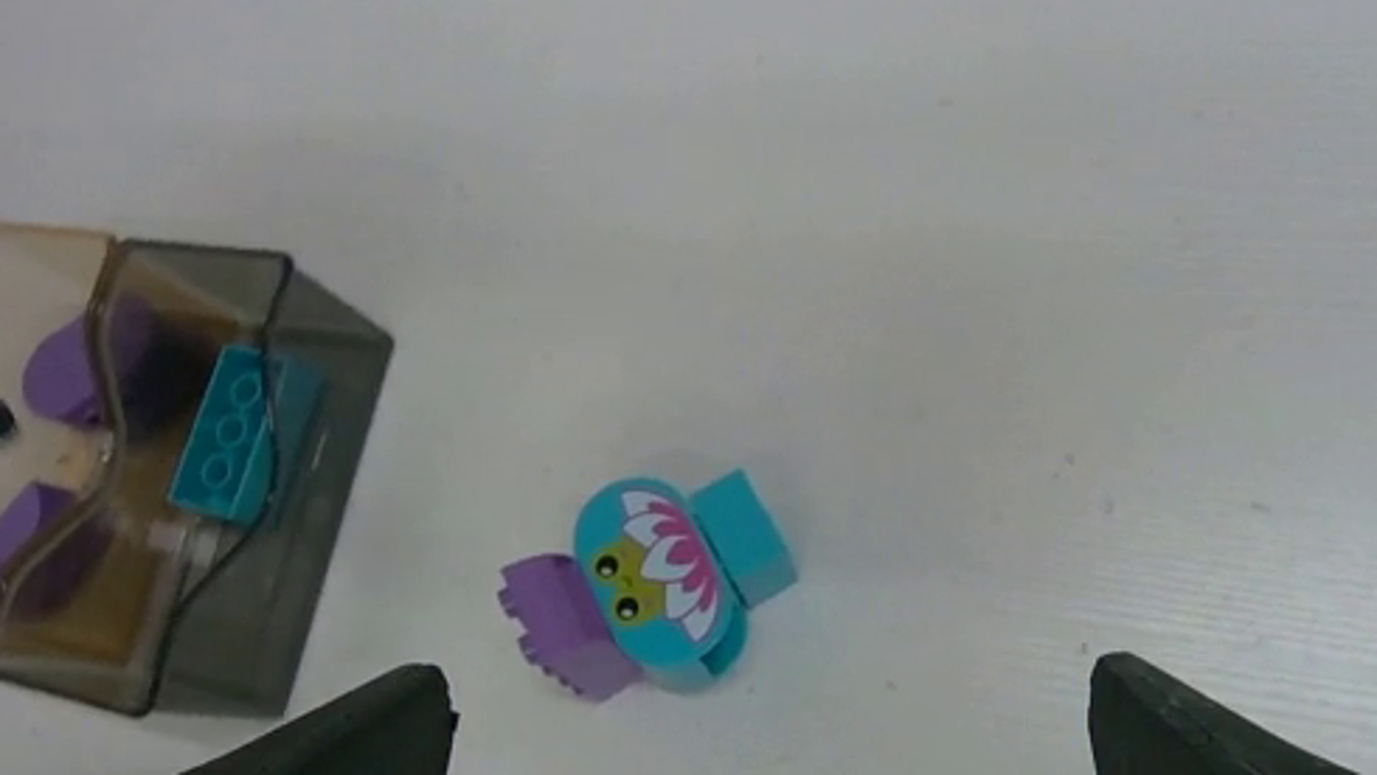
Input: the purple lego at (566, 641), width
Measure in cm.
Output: About 2.5 cm.
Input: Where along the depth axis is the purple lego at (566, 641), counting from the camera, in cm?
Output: About 31.8 cm.
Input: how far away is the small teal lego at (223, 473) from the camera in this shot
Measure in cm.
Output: About 41.8 cm.
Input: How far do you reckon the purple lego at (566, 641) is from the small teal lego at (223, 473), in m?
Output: About 0.190 m.
